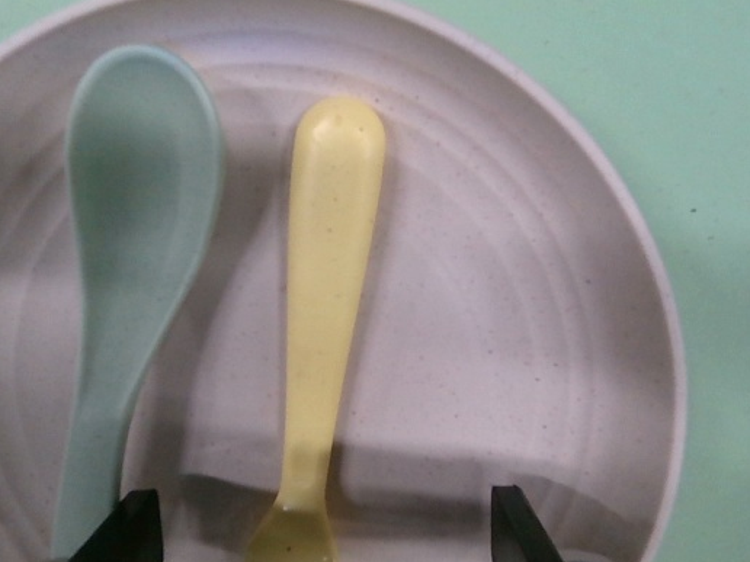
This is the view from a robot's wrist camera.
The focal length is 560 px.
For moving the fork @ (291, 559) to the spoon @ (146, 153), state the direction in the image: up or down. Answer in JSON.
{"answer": "up"}
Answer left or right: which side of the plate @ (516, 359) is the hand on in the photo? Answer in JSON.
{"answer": "left"}
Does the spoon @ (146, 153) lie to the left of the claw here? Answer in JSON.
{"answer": true}
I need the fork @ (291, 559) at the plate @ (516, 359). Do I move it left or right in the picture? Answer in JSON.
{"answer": "right"}
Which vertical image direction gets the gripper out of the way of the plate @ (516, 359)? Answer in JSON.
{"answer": "down"}
